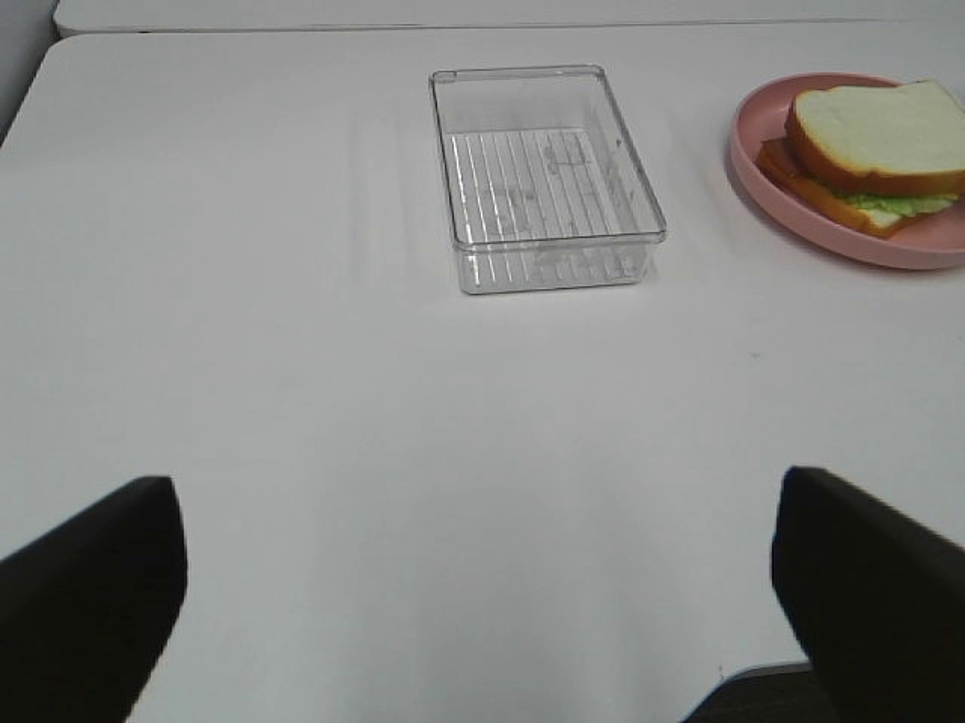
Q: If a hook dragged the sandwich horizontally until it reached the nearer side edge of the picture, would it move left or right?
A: right
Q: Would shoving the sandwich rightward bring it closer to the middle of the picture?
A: no
